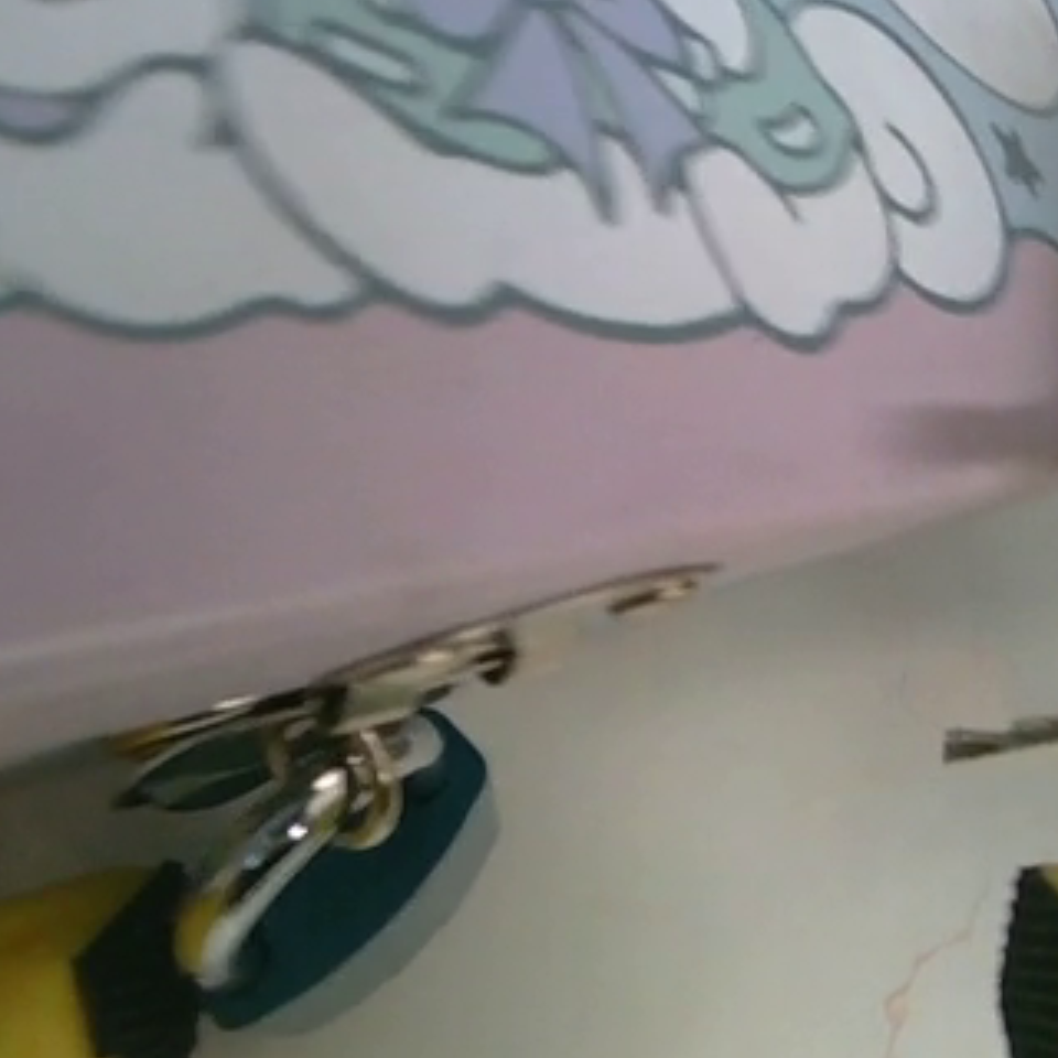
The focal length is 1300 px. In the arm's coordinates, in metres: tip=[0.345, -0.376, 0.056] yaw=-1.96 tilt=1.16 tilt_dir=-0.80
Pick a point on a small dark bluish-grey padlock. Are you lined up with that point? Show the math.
Small dark bluish-grey padlock: pixel (358, 874)
Going straight down, the gripper lands at: (328, 980)
Offset right in the image: about -0.012 m (measured in the arm's xy plane; from this camera angle, the point appears right of the landing spot)
Offset up in the image: about 0.005 m
Image right, in the arm's axes = (cos(yaw), sin(yaw)) = (cos(-1.96), sin(-1.96)) = (-0.379, -0.925)
Image up, in the arm's axes = (-sin(yaw), cos(yaw)) = (0.925, -0.379)
Move = offset right * image right + offset up * image up = -0.012 * (-0.379, -0.925) + 0.005 * (0.925, -0.379) = (0.009, 0.009) m
Target = tip + move = (0.345, -0.376) + (0.009, 0.009) = (0.354, -0.367) m
Length of the move = sqrt(0.009^2 + 0.009^2) = 0.013 m
Lined up (within 0.02 m)? 0.013 < 0.02, so yes
